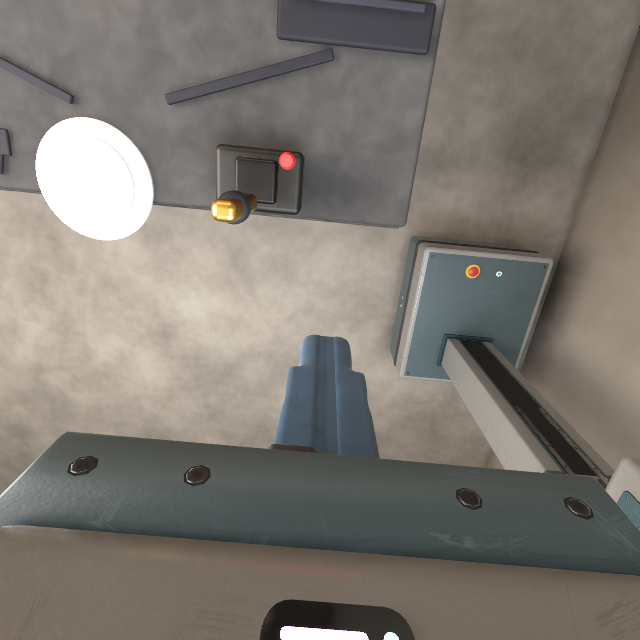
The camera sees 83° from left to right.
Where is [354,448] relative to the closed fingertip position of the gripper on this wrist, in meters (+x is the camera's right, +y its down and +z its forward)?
(0.007, 0.017, -0.069)

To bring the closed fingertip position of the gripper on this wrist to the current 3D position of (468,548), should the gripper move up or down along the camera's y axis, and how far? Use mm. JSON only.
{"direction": "down", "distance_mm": 21}

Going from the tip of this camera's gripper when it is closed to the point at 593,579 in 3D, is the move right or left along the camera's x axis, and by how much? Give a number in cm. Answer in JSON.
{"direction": "right", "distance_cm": 4.0}

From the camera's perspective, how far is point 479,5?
1166 millimetres

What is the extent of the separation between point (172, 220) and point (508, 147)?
4.251ft

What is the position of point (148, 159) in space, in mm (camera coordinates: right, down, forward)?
(-278, -260, 588)

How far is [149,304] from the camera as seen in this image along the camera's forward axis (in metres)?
1.570

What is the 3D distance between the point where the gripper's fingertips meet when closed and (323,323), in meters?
1.428

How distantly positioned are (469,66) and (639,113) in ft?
1.809

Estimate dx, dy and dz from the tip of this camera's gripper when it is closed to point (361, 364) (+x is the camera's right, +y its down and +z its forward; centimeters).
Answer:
(18.8, 18.8, 150.2)

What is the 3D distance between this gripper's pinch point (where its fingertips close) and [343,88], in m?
0.530

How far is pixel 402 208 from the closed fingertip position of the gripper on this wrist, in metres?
0.510

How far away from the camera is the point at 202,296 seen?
5.094ft

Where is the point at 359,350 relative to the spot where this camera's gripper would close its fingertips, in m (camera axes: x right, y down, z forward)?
(0.176, 0.122, 1.475)

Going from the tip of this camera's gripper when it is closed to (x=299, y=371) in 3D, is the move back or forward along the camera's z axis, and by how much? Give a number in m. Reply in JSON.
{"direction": "back", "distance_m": 0.035}

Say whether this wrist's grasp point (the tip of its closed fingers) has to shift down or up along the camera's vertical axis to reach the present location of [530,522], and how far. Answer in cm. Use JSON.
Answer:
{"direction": "down", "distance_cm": 2.0}

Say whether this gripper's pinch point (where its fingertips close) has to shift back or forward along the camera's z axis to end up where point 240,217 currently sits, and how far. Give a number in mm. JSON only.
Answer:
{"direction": "forward", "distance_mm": 228}

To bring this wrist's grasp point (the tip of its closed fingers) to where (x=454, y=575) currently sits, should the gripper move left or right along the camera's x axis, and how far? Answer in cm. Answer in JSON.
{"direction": "right", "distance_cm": 1.8}

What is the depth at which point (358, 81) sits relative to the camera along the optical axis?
543mm

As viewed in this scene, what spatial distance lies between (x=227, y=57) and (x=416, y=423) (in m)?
1.655
